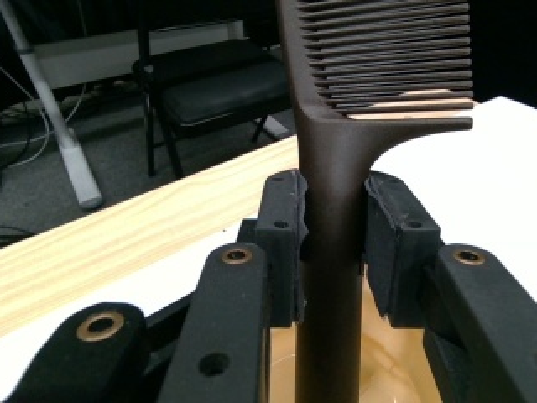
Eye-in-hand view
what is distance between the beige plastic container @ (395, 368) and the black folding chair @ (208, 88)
35.6 inches

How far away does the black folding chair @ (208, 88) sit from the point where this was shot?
37.1 inches

